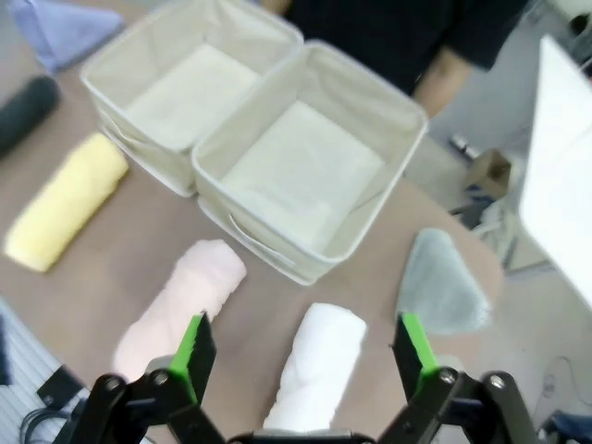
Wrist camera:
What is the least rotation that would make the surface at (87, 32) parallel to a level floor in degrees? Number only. 69
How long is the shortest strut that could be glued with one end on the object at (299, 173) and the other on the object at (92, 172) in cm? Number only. 11.7
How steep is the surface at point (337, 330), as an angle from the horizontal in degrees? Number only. 2
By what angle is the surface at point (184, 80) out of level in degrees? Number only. 2
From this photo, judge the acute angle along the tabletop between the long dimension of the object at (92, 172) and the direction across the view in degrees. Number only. 55
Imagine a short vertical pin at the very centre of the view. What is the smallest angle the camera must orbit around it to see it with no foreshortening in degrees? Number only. 68
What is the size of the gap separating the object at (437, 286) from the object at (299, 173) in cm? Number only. 11.0
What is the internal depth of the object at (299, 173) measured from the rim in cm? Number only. 13.9
